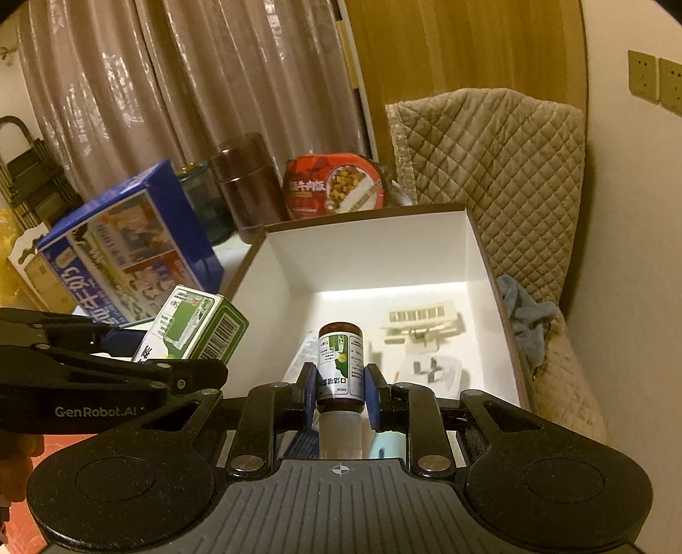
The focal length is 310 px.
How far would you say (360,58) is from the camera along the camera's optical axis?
0.457 meters

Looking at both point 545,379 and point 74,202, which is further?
point 74,202

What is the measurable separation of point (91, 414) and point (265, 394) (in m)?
0.068

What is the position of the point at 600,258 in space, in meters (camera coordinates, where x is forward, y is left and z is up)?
(0.564, -0.612, 0.086)

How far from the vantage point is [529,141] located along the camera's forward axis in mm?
479

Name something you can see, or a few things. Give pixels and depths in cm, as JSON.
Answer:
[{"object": "small brown bottle", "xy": [340, 367], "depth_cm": 12.7}]

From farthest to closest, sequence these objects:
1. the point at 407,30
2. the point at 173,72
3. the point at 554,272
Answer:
1. the point at 173,72
2. the point at 554,272
3. the point at 407,30

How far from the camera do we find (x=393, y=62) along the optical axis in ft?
1.507

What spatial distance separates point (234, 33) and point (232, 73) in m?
0.202

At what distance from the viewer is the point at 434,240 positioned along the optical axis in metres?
0.358

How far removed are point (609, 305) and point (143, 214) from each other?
91.8 centimetres

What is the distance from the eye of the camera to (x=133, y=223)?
0.363 metres

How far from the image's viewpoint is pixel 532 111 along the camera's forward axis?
0.441 m

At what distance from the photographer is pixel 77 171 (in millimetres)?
1367

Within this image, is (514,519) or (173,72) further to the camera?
(173,72)

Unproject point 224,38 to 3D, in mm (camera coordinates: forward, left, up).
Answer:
(992, 504, 1119)

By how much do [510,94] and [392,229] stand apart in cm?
39.4

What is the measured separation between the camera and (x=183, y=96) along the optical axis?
1.122m
